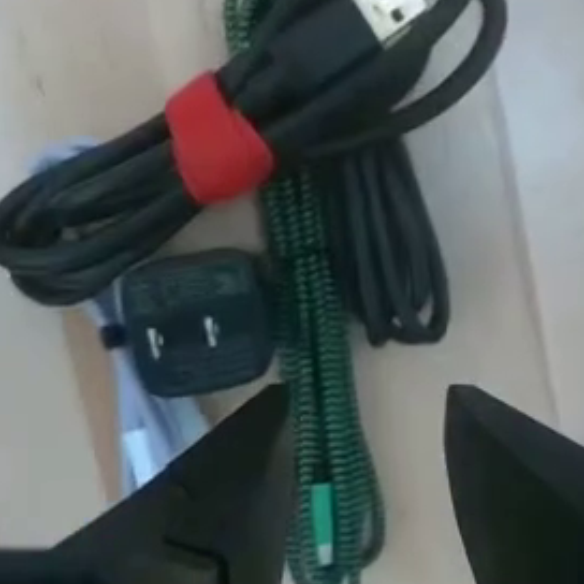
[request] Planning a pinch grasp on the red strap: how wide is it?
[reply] 0.018 m
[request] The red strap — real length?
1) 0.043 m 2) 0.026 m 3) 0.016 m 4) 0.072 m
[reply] 2)
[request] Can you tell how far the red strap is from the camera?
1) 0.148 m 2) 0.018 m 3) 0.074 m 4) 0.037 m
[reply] 1)
